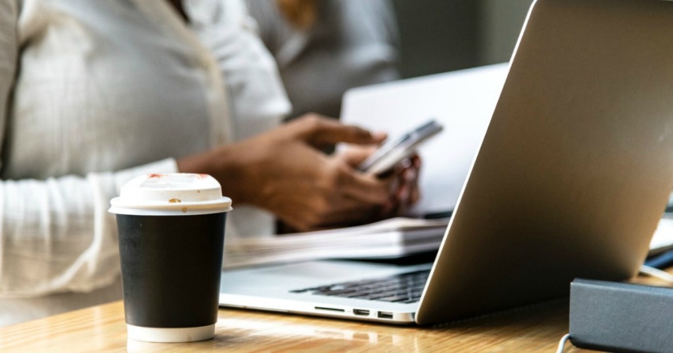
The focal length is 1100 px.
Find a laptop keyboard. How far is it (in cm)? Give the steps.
Position in the image: (377, 289)
Endpoints: (290, 291), (424, 286)
Apparent span = sqrt((424 - 290)**2 + (291 - 286)**2) = 134 px
Physical span ~ 11.3 cm
Depth = focal length * physical span / apparent span = 1100 * 11.3 / 134 = 92.8 cm
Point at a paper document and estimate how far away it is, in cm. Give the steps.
Position in the image: (339, 243)
Endpoints: (224, 255), (442, 233)
Apparent span = sqrt((442 - 224)**2 + (255 - 233)**2) = 219 px
Physical span ~ 21.9 cm
Depth = focal length * physical span / apparent span = 1100 * 21.9 / 219 = 110.0 cm
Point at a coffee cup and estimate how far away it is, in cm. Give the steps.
Position in the image: (171, 255)
Endpoints: (169, 342), (171, 173)
Apparent span = sqrt((171 - 169)**2 + (342 - 173)**2) = 169 px
Physical span ~ 11.7 cm
Depth = focal length * physical span / apparent span = 1100 * 11.7 / 169 = 76.2 cm
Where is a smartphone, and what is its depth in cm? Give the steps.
Position in the image: (398, 148)
Endpoints: (363, 171), (439, 123)
Apparent span = sqrt((439 - 363)**2 + (171 - 123)**2) = 90 px
Physical span ~ 9.9 cm
Depth = focal length * physical span / apparent span = 1100 * 9.9 / 90 = 121.0 cm
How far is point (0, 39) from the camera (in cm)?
116.9
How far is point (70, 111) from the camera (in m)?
1.229
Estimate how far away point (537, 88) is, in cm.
76.4
